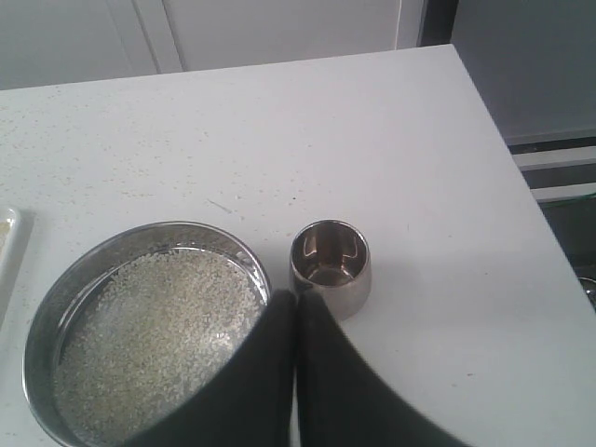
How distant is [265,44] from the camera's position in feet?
2.615

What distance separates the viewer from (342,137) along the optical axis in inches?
22.84

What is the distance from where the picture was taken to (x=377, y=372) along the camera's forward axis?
39.3cm

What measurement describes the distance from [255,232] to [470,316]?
0.749ft

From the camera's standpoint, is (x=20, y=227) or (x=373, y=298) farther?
(x=20, y=227)

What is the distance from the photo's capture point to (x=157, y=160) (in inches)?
22.95

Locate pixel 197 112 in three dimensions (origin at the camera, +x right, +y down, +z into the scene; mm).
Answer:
(-137, -125, 638)

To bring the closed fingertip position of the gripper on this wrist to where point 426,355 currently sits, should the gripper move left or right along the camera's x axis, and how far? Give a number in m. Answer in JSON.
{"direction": "right", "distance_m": 0.112}

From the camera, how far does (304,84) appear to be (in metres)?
0.656

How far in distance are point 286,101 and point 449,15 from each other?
35.4cm

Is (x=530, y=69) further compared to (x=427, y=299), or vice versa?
(x=530, y=69)

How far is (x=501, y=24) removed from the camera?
0.854 m

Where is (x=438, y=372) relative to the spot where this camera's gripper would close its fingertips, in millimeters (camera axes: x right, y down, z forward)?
(119, 111, 268)

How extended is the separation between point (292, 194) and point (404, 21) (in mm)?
440

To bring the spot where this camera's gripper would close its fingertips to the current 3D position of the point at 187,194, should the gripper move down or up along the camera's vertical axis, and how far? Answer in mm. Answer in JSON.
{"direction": "up", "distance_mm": 42}

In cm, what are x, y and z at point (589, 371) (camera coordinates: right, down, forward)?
(23.9, 13.8, 37.8)

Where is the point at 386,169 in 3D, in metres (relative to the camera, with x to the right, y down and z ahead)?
(0.106, -0.039, 0.539)

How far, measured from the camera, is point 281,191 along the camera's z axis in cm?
53.2

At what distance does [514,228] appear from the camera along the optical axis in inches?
18.58

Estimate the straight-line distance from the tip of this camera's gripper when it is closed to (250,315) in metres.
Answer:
0.327

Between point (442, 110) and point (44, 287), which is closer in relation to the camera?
point (44, 287)

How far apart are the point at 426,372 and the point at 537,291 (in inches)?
5.24

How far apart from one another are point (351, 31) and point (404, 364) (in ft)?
1.926

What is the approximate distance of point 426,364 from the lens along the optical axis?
393mm

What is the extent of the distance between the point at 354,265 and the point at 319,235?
0.044m

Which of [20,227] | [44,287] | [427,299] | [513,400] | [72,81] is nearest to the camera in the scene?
[513,400]

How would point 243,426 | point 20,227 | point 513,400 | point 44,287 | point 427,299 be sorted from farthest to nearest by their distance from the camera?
point 20,227, point 44,287, point 427,299, point 513,400, point 243,426
